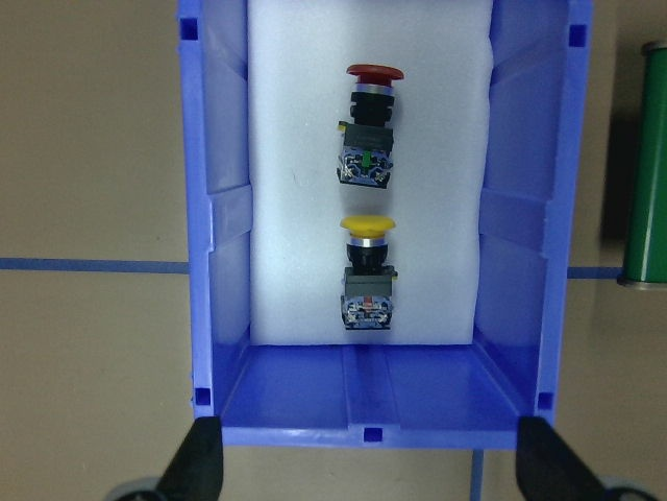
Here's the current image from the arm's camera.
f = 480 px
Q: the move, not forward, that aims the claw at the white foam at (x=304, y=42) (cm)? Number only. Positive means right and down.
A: (-3.6, -18.2)
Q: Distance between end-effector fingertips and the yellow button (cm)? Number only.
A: 18.1
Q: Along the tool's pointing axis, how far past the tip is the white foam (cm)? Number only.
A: 19.8
